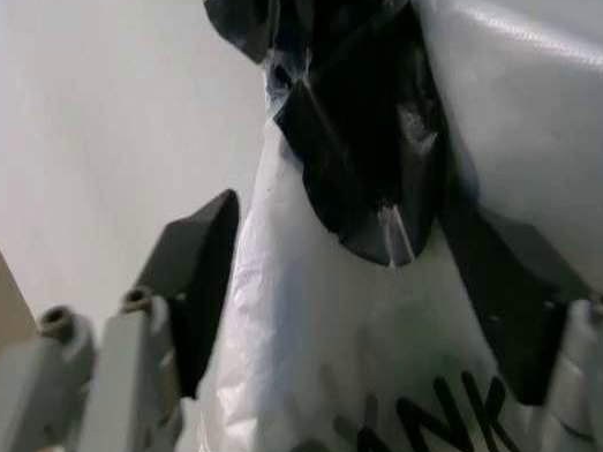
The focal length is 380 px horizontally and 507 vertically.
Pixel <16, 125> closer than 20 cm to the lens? Nope
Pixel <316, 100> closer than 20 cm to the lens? Yep
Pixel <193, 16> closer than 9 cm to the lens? Nope
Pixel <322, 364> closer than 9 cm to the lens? Nope
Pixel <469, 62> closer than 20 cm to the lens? Yep
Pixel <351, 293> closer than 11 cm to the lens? Nope
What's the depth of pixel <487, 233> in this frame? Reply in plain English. Along the camera's viewing axis, pixel <487, 233> is 9.6 cm out.
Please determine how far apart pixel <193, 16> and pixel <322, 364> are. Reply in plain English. Straight-line distance, pixel <193, 16> to pixel <322, 364>: 15.1 cm.
